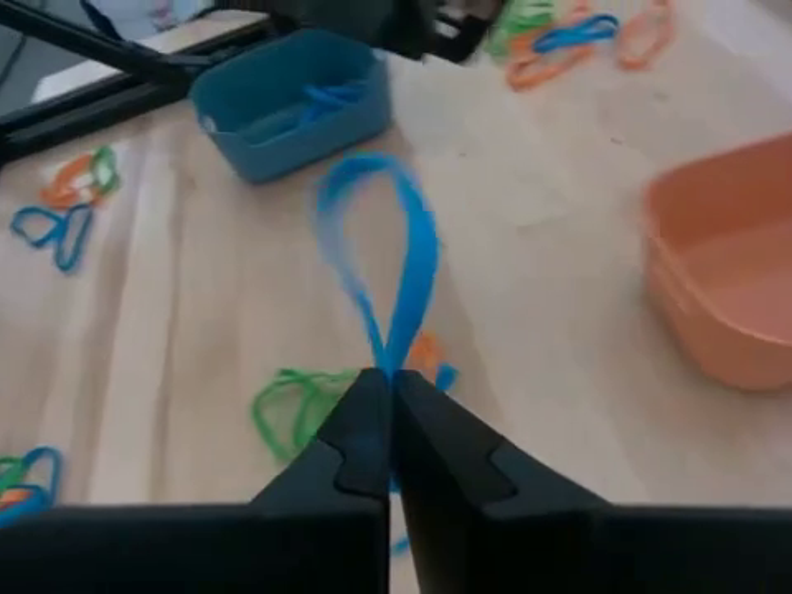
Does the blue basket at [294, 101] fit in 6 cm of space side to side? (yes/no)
No
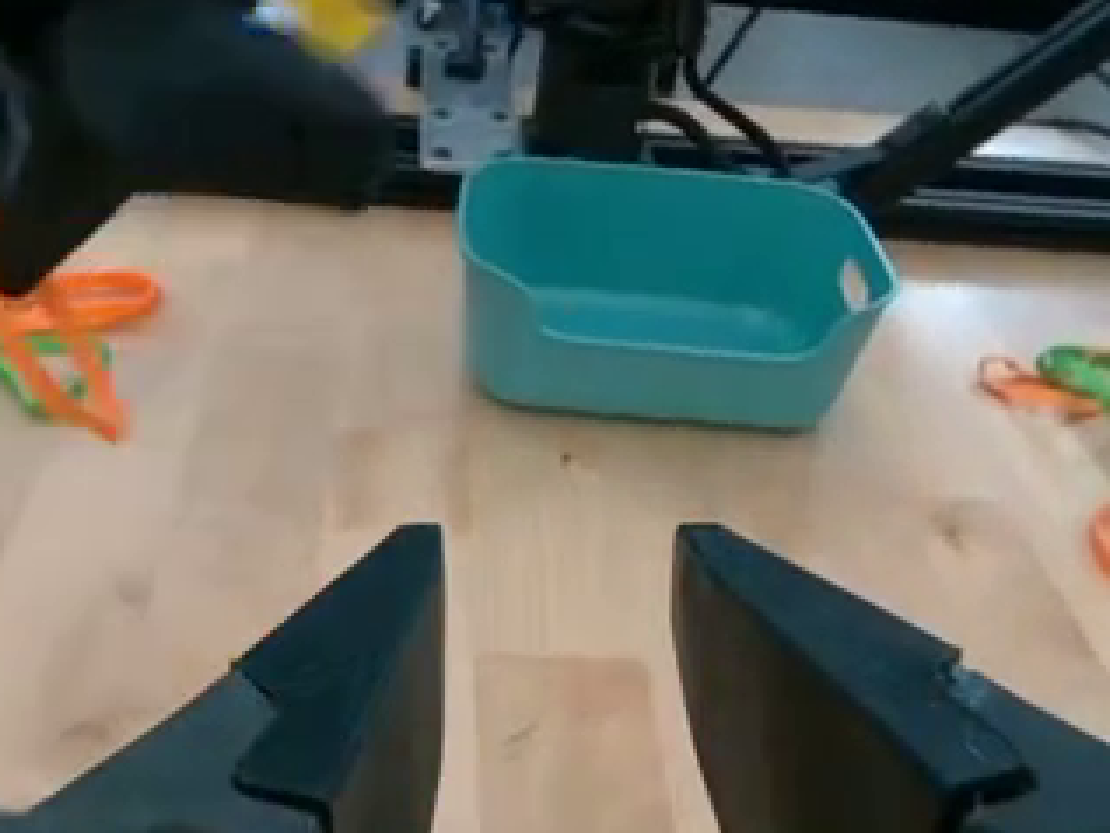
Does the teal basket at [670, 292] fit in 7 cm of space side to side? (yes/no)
No
